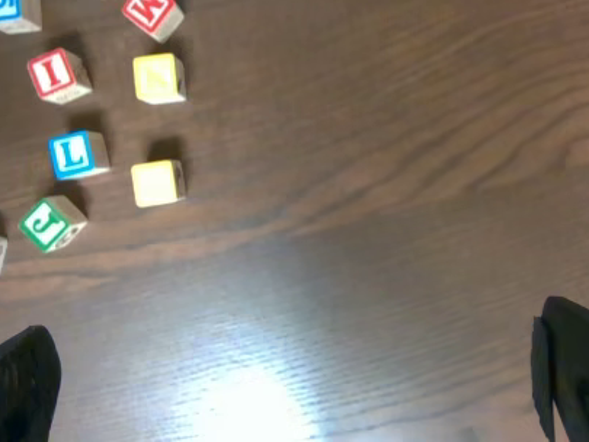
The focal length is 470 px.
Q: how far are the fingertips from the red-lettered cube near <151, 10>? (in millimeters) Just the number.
310
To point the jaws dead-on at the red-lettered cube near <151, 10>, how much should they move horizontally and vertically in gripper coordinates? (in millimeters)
97 to the left, 40 up
